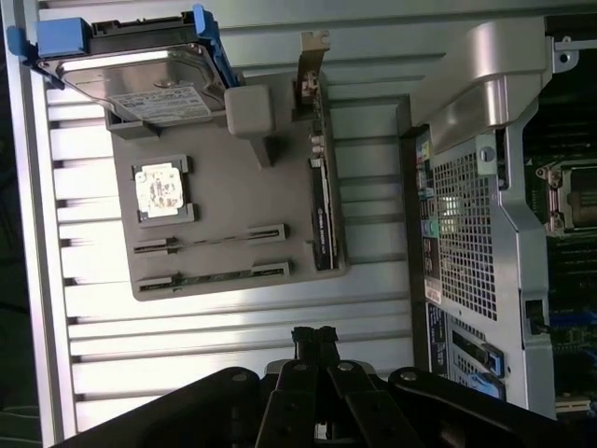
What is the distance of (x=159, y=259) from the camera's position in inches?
14.25

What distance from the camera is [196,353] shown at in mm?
372

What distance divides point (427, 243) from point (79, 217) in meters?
0.345

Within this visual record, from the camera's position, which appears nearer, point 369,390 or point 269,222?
point 369,390

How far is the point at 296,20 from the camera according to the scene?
14.52 inches

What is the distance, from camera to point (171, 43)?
21.5 cm

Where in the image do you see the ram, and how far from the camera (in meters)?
[215,275], 0.361 meters

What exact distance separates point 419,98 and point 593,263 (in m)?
0.245

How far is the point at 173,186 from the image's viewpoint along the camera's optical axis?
1.140 ft

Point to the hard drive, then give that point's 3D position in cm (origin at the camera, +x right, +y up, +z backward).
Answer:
(158,89), at (-10.0, 10.0, -26.2)

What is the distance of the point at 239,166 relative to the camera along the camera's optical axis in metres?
0.360

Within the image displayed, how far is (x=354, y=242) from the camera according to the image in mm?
372

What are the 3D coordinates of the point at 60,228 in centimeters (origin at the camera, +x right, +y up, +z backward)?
(-24.1, 0.0, -37.0)

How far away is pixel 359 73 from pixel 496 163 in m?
0.201

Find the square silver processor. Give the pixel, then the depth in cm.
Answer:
[159, 187], 34.7 cm

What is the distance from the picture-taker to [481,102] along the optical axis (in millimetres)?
218

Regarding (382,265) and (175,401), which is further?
(382,265)

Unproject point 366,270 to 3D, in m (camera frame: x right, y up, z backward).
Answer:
(0.069, -0.042, -0.371)

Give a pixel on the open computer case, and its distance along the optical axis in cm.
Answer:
(467,214), 25.9 cm

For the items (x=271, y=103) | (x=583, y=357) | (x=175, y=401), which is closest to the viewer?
(x=175, y=401)

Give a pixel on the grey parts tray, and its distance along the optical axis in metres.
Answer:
(233, 206), 0.361 metres

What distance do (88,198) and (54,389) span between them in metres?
0.200
